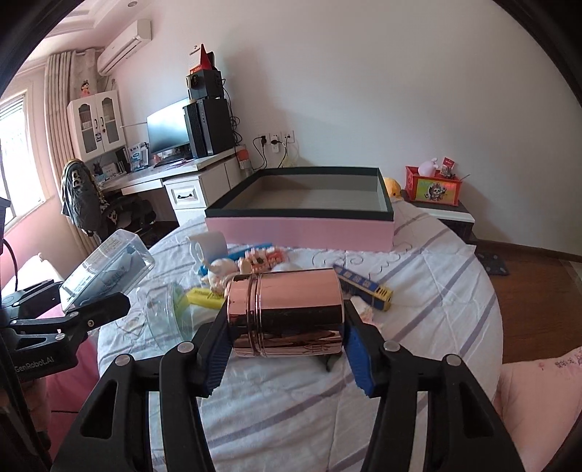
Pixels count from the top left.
[INFO] open pink box pixel: (x=302, y=222)
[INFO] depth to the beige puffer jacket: not in view
